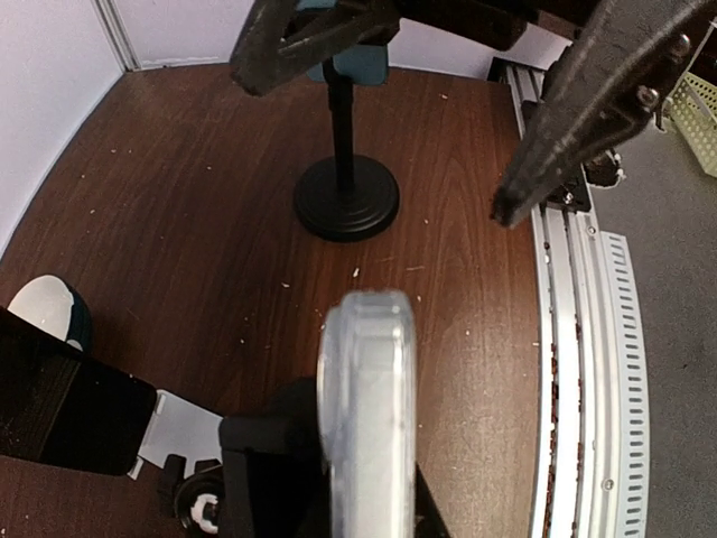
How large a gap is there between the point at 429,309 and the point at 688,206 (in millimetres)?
444

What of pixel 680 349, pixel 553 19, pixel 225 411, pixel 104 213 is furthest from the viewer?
pixel 104 213

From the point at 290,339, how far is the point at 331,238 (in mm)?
108

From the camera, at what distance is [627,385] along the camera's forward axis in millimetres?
305

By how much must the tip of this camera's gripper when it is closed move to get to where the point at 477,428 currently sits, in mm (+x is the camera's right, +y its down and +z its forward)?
(92, 73, 202)

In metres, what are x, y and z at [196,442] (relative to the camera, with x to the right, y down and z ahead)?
(-0.146, 0.138, 0.279)

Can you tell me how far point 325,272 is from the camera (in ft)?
1.178

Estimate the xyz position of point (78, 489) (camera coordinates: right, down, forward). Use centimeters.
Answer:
(-28.0, 20.2, 25.2)

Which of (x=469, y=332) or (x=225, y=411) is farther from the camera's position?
(x=469, y=332)

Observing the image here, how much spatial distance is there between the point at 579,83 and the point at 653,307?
1.337 feet

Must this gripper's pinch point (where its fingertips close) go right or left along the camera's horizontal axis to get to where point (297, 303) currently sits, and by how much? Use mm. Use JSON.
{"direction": "left", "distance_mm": 67}

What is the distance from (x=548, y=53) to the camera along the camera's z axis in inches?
19.80

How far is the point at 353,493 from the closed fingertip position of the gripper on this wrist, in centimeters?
5.3

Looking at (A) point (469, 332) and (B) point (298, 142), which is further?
(B) point (298, 142)

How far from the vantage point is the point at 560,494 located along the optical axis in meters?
0.264

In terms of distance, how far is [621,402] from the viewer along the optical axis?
297 millimetres

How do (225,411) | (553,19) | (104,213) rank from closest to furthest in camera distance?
1. (553,19)
2. (225,411)
3. (104,213)

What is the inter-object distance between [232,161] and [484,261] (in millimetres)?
315

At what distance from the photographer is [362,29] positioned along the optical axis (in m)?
0.116

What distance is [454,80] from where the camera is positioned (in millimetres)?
510

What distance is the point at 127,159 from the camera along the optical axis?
43.7cm

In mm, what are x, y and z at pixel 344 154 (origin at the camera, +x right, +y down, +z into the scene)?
(-22, -116, 334)

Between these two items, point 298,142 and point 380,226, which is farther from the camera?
point 298,142

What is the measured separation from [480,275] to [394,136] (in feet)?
0.686

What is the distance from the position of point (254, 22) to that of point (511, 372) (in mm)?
322

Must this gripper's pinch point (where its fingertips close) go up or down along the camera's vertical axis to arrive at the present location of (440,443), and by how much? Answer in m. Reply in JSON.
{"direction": "down", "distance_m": 0.082}

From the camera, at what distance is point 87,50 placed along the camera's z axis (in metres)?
0.470
